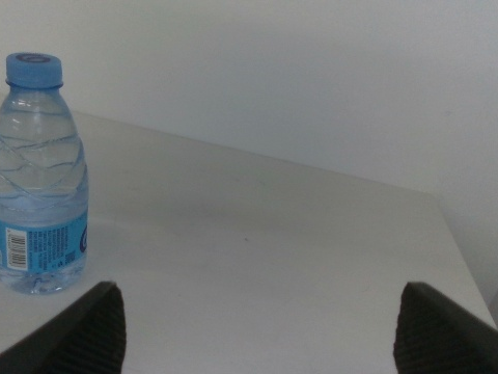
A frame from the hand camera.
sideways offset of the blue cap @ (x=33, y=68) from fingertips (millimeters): left 131
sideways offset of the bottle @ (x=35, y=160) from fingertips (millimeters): left 138
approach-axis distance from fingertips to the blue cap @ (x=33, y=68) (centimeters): 19
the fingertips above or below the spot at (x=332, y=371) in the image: above
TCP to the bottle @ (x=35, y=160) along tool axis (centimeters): 19
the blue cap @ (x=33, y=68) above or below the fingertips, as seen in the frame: above
